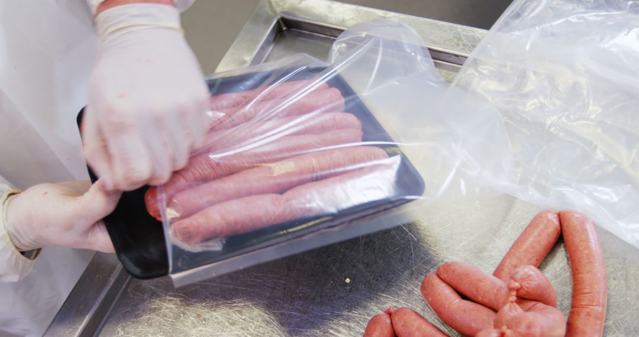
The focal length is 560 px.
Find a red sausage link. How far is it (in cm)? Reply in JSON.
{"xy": [272, 178], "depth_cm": 46.7}
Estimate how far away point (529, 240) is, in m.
0.517
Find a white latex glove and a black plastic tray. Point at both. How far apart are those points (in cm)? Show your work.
White latex glove: pixel (142, 98), depth ~ 43.0 cm
Black plastic tray: pixel (149, 230), depth ~ 49.2 cm
Offset across the image ~ 11.0 cm
Depth offset = 49.2 - 43.0 = 6.2 cm
Straight-line distance = sqrt(offset across the image**2 + depth offset**2) = sqrt(11.0**2 + 6.2**2) = 12.6 cm
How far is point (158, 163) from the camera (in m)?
0.443
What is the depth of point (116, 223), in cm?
49.1
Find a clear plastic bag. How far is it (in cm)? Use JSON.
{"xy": [313, 150], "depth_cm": 48.9}
